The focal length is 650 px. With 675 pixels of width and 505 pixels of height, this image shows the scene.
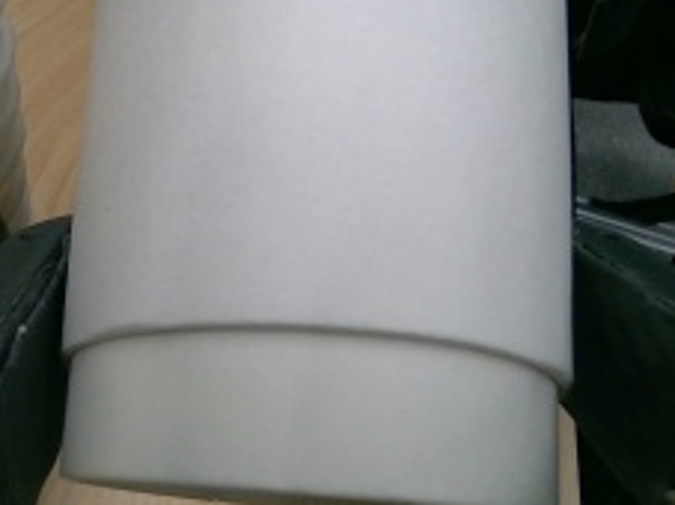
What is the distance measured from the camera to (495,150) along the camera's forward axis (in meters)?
0.068

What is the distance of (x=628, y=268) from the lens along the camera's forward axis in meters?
0.079

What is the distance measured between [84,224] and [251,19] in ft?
0.098

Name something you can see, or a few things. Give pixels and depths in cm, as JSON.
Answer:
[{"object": "cup", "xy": [325, 161], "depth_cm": 6.2}]

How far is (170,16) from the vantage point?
0.216ft

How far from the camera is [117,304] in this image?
6.4 cm

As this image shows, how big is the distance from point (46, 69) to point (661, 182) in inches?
54.56

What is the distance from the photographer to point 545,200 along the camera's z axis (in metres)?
0.073

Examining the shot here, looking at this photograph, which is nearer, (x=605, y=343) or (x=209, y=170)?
(x=209, y=170)

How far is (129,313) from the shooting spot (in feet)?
0.205

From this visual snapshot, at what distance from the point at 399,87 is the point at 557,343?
0.032m

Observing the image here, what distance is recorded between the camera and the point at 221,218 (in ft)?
0.200

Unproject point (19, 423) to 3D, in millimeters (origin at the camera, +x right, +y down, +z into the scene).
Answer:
(-34, 19, 66)

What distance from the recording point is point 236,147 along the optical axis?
0.062m

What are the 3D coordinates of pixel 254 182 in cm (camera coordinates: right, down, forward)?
(-0.8, -0.7, 6.1)

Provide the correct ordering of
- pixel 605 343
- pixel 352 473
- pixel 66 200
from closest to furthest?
pixel 352 473 → pixel 605 343 → pixel 66 200

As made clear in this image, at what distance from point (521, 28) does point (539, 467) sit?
4.7 centimetres

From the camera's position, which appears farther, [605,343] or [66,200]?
[66,200]
